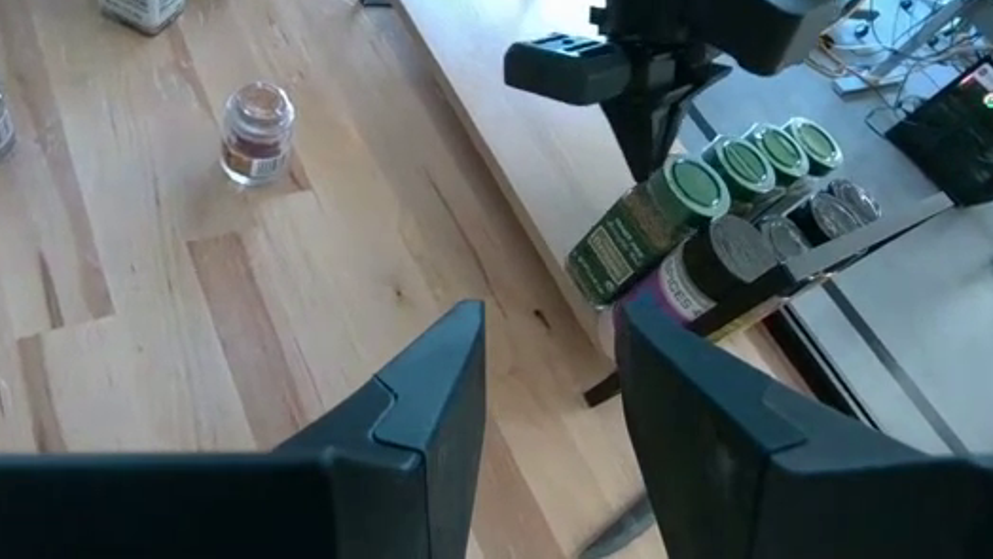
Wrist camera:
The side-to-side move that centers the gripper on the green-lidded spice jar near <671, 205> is 8.4 centimeters right.
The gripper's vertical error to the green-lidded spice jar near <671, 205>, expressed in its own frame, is 5.4 centimeters down.
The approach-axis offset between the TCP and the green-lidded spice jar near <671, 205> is 21.8 centimeters.
